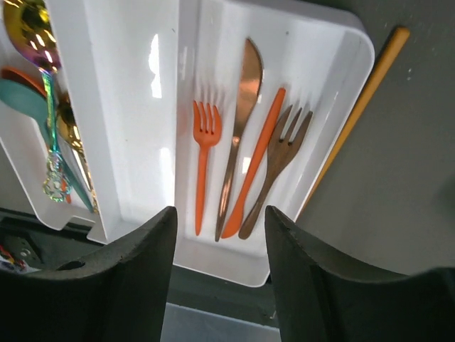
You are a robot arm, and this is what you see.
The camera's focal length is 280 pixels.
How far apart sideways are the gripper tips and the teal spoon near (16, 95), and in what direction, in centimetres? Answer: 17.0 cm left
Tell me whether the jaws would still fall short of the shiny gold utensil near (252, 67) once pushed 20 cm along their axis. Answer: no
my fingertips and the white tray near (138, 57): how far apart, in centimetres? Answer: 13.3 cm
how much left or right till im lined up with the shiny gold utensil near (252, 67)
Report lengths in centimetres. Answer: 2.1 cm right
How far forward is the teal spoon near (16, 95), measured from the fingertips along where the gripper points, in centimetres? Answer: 11.6 cm
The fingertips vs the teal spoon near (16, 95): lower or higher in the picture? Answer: lower
